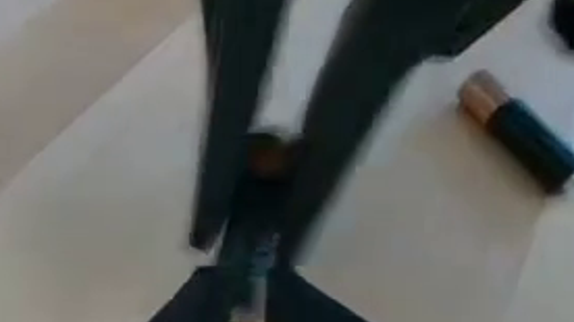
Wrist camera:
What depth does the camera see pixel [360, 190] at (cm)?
Estimated at 22.1 cm.
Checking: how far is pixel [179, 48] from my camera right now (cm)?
Looks like 25.4 cm.
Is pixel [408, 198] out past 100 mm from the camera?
yes
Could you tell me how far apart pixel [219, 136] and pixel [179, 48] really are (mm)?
approx 133 mm
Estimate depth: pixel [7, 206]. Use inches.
I'd estimate 7.4 in.
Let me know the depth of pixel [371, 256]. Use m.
About 0.204 m from the camera.
